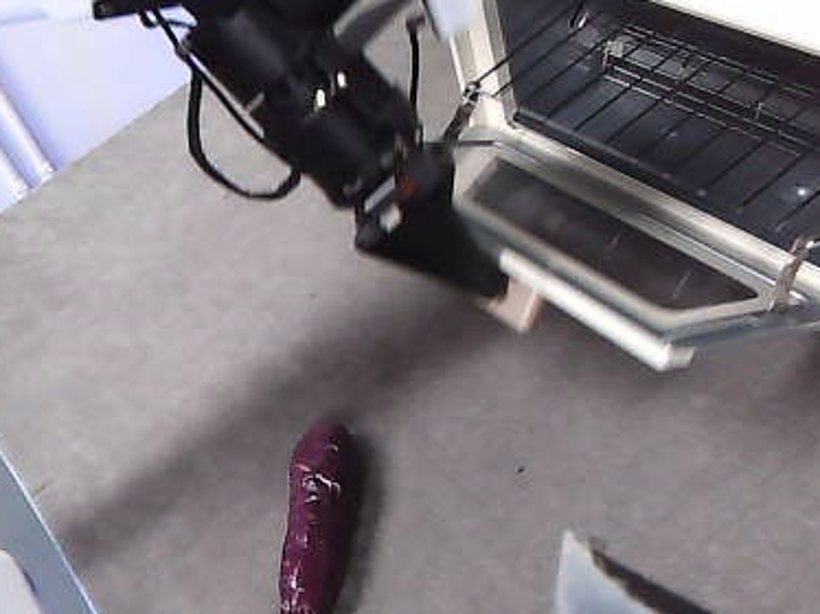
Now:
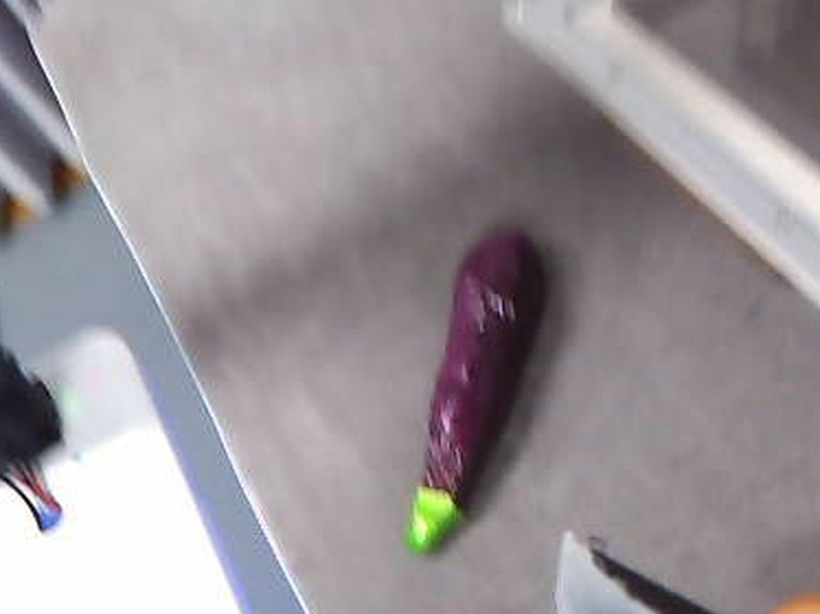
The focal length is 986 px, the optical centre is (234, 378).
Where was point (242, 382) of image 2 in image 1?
[117, 576]
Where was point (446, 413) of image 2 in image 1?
[293, 578]
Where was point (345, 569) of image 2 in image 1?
out of view
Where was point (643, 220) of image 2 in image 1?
[431, 410]
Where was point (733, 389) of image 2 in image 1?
[513, 535]
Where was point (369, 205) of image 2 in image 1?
[215, 415]
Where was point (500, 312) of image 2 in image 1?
[325, 490]
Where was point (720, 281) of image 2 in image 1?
[493, 452]
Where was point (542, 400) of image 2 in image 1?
[369, 561]
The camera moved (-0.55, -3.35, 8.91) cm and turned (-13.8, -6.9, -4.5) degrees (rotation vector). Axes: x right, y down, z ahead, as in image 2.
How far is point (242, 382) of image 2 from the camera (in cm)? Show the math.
Match in image 1: (117, 576)
Lens distortion: small
Without the rotation = (117, 576) rotated by (13.8, 6.9, 4.5) degrees = (232, 330)
Parallax in y = 330 - 382 = -52 px
Pixels from centre = 330 - 378 = -48 px
Depth = (focal length * move down - pixels from centre * move ahead) / parallax = (986 * (-3.35) - (-48) * 8.91) / (-52) = (-3303.1 - (-427.68)) / (-52) = -2875.42 / (-52) = 55.3 cm
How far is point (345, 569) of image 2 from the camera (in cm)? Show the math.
Match in image 1: out of view, so can't triangulate
Depth ≈ 48.4 cm
